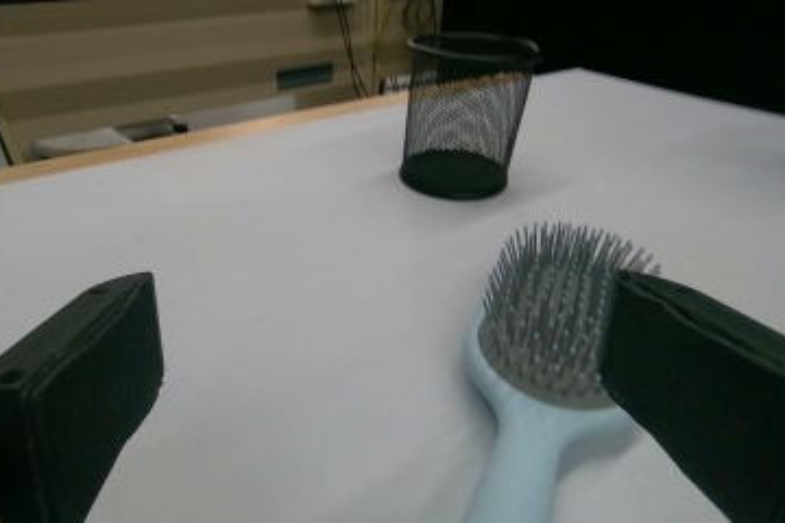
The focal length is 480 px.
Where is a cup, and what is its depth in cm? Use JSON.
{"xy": [469, 66], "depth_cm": 29.2}
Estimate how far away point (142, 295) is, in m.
0.09
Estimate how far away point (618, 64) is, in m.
1.10
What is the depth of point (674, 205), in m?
0.33
